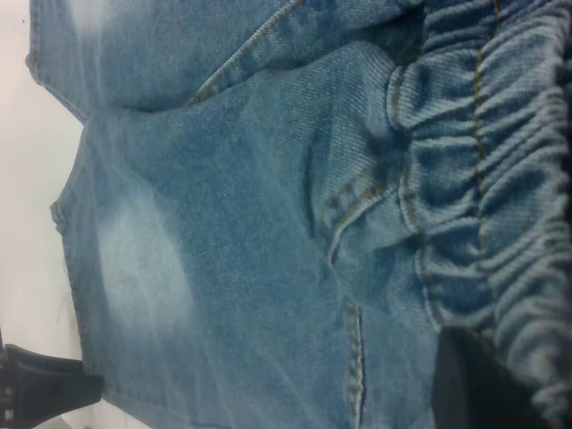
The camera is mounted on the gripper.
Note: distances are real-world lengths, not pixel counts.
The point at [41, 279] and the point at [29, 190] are 4 inches apart.
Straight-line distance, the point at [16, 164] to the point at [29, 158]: 2 inches.
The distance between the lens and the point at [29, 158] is 21 inches.
